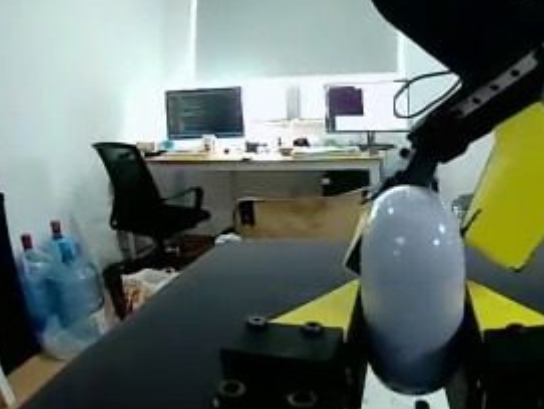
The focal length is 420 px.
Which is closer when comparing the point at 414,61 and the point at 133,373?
the point at 133,373

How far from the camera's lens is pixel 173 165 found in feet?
8.386

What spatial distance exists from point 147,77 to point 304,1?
1.286m

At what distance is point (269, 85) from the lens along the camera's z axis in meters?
2.925

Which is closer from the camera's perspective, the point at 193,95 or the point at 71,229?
the point at 71,229

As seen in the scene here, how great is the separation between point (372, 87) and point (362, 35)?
0.417 metres

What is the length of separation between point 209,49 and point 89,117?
42.32 inches

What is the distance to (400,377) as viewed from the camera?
9.6 cm

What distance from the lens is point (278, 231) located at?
4.798 feet

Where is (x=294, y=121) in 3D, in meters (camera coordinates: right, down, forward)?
(0.148, -0.573, 2.902)

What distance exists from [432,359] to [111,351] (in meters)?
0.386

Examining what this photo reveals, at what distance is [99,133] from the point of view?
2552mm

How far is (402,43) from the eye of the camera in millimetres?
2625

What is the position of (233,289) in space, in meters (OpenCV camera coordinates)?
(-0.054, 0.111, 0.547)

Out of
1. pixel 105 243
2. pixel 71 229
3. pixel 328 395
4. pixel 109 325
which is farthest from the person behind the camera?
pixel 105 243

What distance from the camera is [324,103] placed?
2719 millimetres

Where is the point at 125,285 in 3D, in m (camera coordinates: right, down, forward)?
(-0.675, 0.375, 1.809)

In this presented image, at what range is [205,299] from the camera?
521mm

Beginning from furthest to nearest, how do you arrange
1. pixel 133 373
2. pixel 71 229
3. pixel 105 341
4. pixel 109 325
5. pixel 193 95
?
pixel 193 95 > pixel 71 229 > pixel 109 325 > pixel 105 341 > pixel 133 373

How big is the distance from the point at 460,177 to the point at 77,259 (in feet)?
7.834

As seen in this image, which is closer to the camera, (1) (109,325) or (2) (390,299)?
(2) (390,299)

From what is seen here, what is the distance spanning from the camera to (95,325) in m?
1.755

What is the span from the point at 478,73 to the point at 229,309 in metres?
0.395
